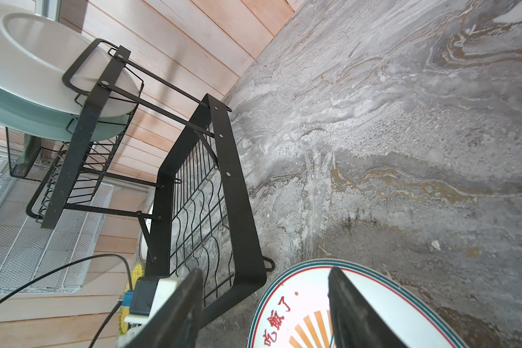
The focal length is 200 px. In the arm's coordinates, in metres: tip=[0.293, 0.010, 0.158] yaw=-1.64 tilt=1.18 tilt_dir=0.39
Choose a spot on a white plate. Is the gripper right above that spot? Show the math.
White plate: pixel (35, 47)
Going straight down, the gripper lands at: (359, 280)
Error right in the image ≈ -0.222 m
Error up in the image ≈ 0.237 m
Image right, in the arm's axes = (cos(yaw), sin(yaw)) = (cos(-1.64), sin(-1.64)) = (-0.069, -0.998)
Image up, in the arm's axes = (-sin(yaw), cos(yaw)) = (0.998, -0.069)
Move = error right * image right + error up * image up = -0.222 * (-0.069, -0.998) + 0.237 * (0.998, -0.069) = (0.252, 0.205) m
Goal = tip + move = (0.293, 0.010) + (0.252, 0.205) = (0.545, 0.215) m
Length of the move = sqrt(0.252^2 + 0.205^2) = 0.325 m
Lined up (within 0.02 m)? 0.325 >= 0.02, so no
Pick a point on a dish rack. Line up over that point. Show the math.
Dish rack: pixel (203, 235)
Going straight down, the gripper lands at: (359, 280)
Error right in the image ≈ -0.309 m
Error up in the image ≈ 0.079 m
Image right, in the arm's axes = (cos(yaw), sin(yaw)) = (cos(-1.64), sin(-1.64)) = (-0.069, -0.998)
Image up, in the arm's axes = (-sin(yaw), cos(yaw)) = (0.998, -0.069)
Move = error right * image right + error up * image up = -0.309 * (-0.069, -0.998) + 0.079 * (0.998, -0.069) = (0.100, 0.303) m
Goal = tip + move = (0.293, 0.010) + (0.100, 0.303) = (0.393, 0.313) m
Length of the move = sqrt(0.100^2 + 0.303^2) = 0.319 m
Lined up before the move (within 0.02 m)? 0.319 >= 0.02, so no
